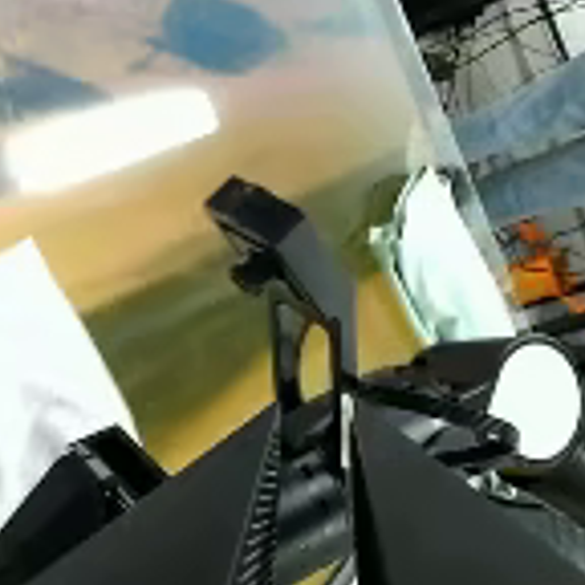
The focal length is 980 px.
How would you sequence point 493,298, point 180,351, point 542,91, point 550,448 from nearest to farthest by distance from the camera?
1. point 550,448
2. point 180,351
3. point 493,298
4. point 542,91

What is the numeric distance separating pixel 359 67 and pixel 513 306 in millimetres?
366

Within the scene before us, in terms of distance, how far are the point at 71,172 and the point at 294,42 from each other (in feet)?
1.210

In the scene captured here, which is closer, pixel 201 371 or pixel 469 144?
pixel 201 371

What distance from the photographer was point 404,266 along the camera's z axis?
954 mm

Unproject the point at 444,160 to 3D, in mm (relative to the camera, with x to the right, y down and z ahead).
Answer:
(183, -159, 1169)

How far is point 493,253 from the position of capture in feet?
3.951

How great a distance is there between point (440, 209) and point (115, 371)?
1.714 feet

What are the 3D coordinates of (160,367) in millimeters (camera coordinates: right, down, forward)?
(-89, 51, 664)

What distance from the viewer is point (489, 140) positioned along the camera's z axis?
223.4cm

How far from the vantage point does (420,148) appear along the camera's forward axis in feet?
3.680

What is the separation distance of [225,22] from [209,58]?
0.054m

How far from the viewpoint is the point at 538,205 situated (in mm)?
2206

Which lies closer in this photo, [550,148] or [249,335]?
[249,335]

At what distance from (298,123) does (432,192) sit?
20.6 centimetres

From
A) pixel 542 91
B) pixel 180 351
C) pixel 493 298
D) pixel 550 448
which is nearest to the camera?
pixel 550 448

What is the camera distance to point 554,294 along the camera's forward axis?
2718mm

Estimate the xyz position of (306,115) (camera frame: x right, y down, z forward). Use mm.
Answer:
(13, -167, 919)

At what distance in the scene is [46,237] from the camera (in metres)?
0.609

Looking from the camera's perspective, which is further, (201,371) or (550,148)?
(550,148)

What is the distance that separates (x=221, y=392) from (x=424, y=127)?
54.9 centimetres

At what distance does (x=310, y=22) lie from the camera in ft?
3.205

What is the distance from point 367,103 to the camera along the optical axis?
1.038 metres
